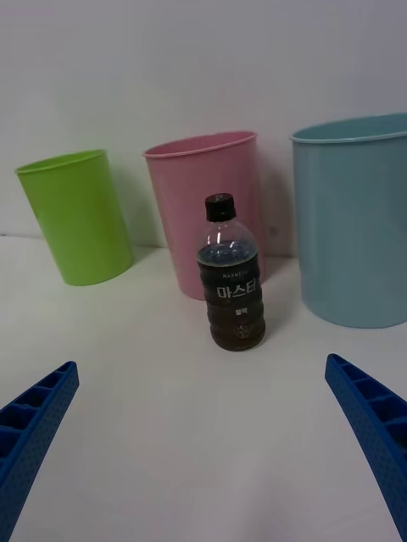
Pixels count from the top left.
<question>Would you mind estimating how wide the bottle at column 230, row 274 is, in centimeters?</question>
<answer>6.6 centimeters</answer>
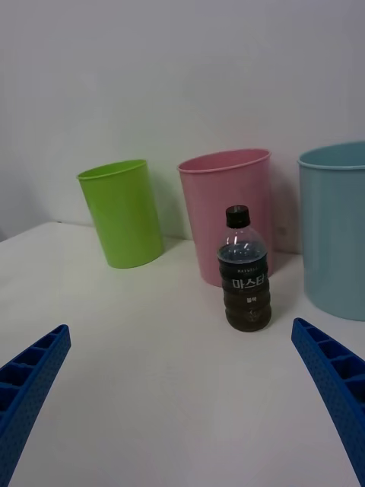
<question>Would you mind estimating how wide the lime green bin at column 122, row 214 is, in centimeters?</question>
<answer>14.8 centimeters</answer>
